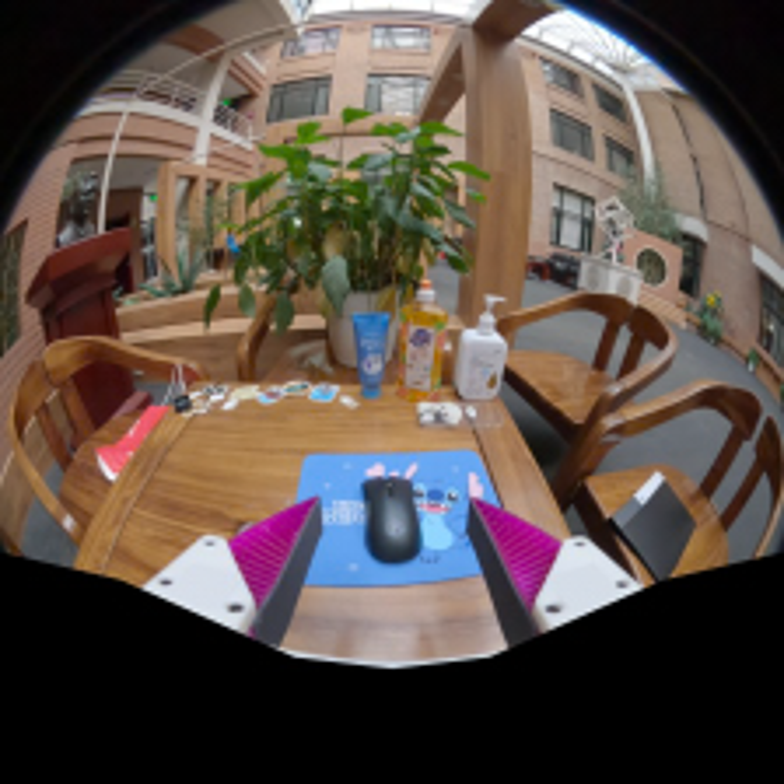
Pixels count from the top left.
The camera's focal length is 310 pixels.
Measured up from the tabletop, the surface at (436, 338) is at 123 mm.
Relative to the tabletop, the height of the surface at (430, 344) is 111 mm.
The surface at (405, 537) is 31 mm above the tabletop.
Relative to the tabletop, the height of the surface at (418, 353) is 91 mm.
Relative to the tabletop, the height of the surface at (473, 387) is 26 mm.
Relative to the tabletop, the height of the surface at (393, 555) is 20 mm.
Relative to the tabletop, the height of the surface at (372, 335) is 119 mm.
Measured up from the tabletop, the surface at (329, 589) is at 0 mm.
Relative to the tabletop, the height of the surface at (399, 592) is 0 mm.
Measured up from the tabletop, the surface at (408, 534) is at 31 mm.
